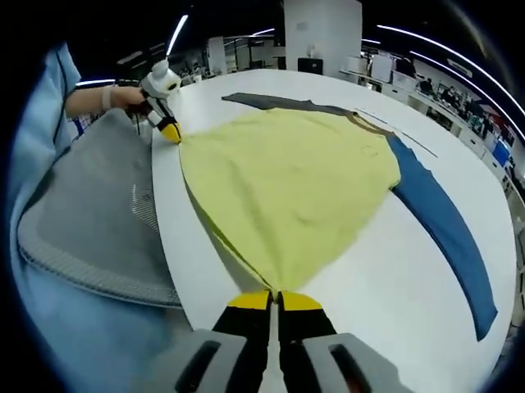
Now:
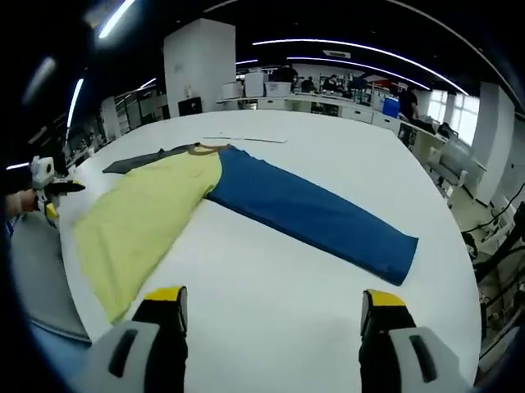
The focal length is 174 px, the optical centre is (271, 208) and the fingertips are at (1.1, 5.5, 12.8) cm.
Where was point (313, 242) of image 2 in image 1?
[464, 287]
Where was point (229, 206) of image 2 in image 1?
[417, 216]
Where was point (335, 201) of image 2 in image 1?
[477, 254]
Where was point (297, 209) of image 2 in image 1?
[460, 248]
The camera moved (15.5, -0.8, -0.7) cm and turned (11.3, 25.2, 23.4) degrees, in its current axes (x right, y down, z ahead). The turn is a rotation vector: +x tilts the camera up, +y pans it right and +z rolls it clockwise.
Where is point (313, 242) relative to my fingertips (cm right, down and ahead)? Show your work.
Match in image 1: (464, 287)
Lens distortion: too large to triangulate
Depth by eye ≈ 18.2 cm
Right of the camera ≈ 4.6 cm
Down from the camera ≈ 3.7 cm
From the fingertips = (right, down, depth) − fingertips = (4.6, 3.7, 18.2) − (1.1, 5.5, 12.8) = (3.5, -1.8, 5.4) cm
Would closing now pinch that exact spot? no
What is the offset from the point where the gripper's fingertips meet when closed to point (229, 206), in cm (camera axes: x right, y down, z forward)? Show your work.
Match in image 1: (417, 216)
Lens distortion: too large to triangulate
Depth by eye ≈ 23.5 cm
Right of the camera = (x − centre x) × depth ÷ focal length = (229 − 271) × 23.5 ÷ 174 = -5.7 cm
Down from the camera = (y − centre y) × depth ÷ focal length = (206 − 208) × 23.5 ÷ 174 = -0.3 cm
From the fingertips = (right, down, depth) − fingertips = (-5.7, -0.3, 23.5) − (1.1, 5.5, 12.8) = (-6.8, -5.8, 10.7) cm
Would closing now pinch that exact spot? no
